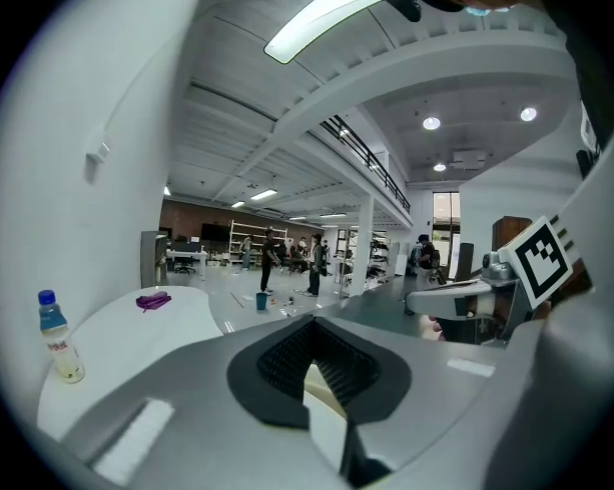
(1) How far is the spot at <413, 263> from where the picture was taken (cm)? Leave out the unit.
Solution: 619
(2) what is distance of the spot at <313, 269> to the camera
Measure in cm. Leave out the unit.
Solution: 389
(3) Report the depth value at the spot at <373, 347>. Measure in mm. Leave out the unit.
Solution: 64
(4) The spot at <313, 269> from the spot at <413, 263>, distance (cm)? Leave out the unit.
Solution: 535
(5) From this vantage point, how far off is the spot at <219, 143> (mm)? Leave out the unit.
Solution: 2068
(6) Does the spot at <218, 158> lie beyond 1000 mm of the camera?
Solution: Yep
